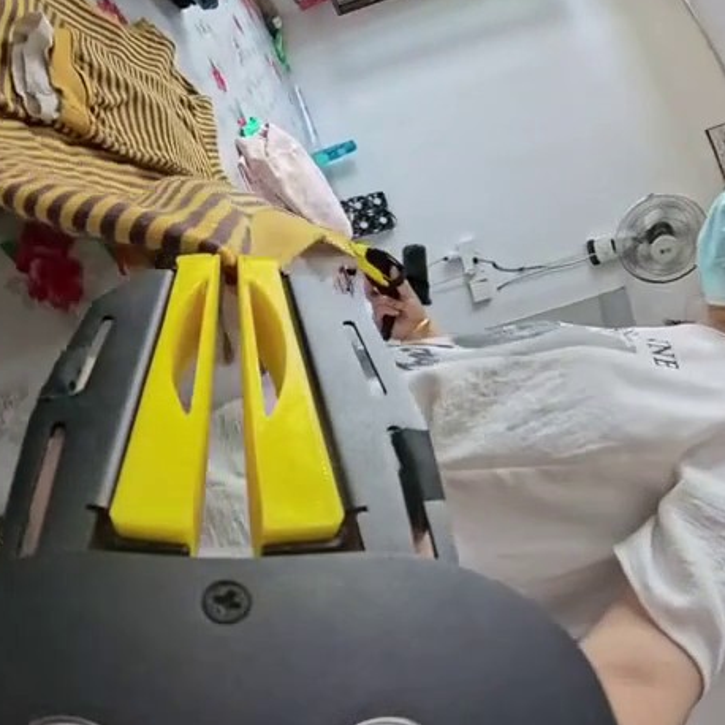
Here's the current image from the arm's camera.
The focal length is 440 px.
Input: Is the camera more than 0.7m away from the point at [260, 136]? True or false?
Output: true
